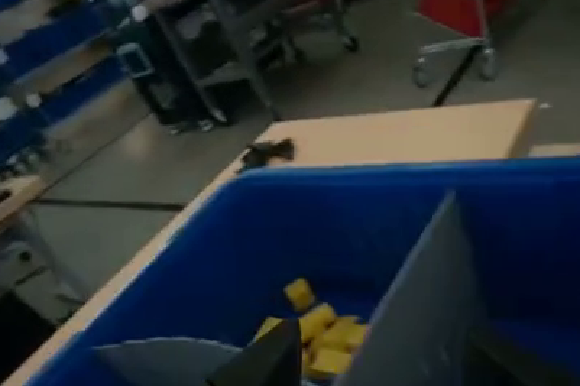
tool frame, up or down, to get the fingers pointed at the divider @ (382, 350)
down
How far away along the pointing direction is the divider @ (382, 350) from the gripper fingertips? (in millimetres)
207 millimetres
